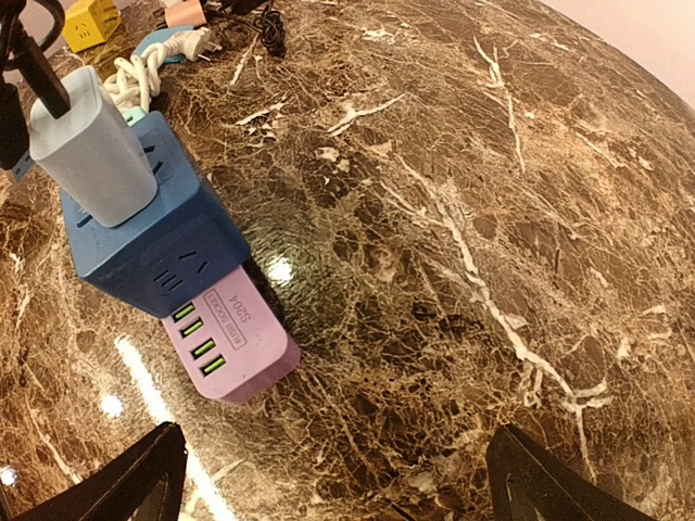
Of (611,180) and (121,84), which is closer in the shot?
(611,180)

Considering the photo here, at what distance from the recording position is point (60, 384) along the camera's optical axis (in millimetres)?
184

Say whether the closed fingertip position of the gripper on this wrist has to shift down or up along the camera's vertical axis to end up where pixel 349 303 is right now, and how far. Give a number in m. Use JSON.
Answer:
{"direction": "up", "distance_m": 0.030}

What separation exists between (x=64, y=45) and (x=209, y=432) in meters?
0.60

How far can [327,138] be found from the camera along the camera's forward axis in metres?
0.25

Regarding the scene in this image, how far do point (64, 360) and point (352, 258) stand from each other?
19.7 cm

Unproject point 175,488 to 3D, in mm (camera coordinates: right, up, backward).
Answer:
(-45, -63, -83)

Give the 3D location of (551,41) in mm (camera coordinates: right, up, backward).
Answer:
(222, 228, -296)

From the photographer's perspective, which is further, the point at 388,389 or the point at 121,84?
the point at 121,84

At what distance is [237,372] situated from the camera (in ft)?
0.51

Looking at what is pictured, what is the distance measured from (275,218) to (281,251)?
0.02 meters

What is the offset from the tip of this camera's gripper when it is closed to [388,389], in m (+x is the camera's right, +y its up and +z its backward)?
(0.025, -0.011, -0.081)

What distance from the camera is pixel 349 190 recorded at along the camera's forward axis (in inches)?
8.92

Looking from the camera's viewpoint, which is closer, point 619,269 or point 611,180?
point 619,269

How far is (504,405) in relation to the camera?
166mm

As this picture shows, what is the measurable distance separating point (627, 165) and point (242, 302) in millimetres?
291

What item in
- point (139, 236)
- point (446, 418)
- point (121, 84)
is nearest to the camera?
point (139, 236)

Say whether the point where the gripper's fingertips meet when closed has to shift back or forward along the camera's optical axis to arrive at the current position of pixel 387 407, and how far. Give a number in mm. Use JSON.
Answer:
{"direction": "forward", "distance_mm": 78}

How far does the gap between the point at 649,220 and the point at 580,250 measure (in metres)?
0.08

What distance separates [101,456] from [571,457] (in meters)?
0.26

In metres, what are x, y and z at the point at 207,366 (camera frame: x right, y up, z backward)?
(-0.059, -0.048, -0.158)

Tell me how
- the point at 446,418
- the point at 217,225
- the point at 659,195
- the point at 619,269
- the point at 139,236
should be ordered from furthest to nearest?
the point at 659,195, the point at 619,269, the point at 446,418, the point at 217,225, the point at 139,236

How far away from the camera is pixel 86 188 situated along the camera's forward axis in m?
0.10

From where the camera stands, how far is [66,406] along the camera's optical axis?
0.18m

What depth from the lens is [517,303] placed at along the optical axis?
188 mm

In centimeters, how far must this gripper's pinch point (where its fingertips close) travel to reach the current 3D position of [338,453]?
8.1

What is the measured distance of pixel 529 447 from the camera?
0.251ft
